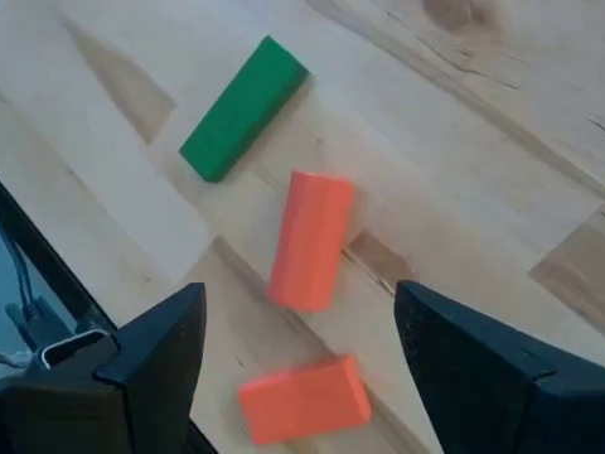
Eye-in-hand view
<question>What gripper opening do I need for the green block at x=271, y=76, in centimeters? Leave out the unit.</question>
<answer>2.8</answer>
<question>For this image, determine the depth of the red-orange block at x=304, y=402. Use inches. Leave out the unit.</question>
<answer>7.7</answer>
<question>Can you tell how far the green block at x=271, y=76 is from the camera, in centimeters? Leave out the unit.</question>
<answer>19.9</answer>
